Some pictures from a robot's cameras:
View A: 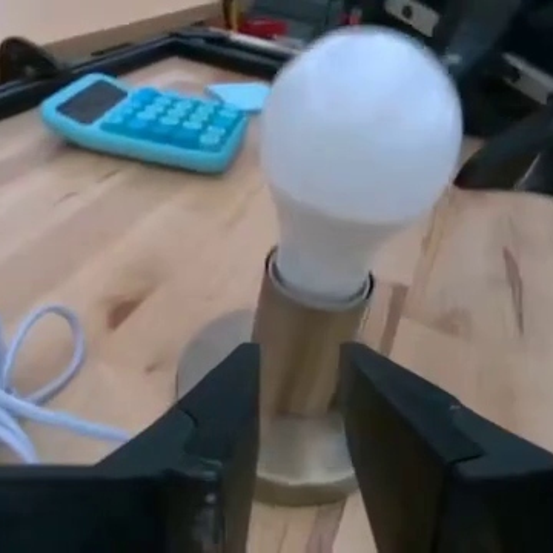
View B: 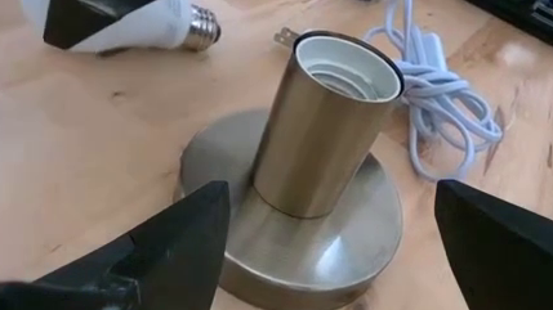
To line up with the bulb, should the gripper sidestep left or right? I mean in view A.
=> Right
